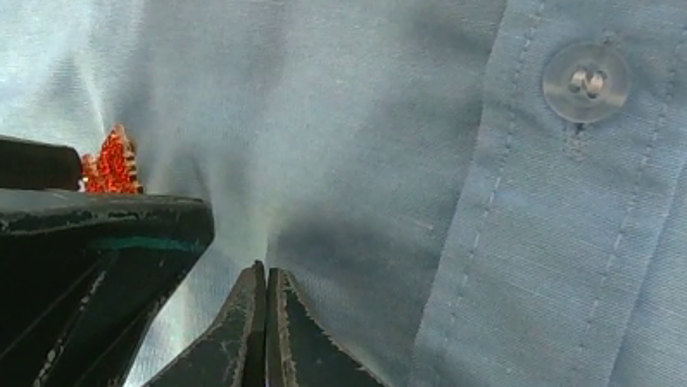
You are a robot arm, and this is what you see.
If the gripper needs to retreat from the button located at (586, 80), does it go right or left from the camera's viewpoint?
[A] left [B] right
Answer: A
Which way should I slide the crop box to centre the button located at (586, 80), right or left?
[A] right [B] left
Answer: A
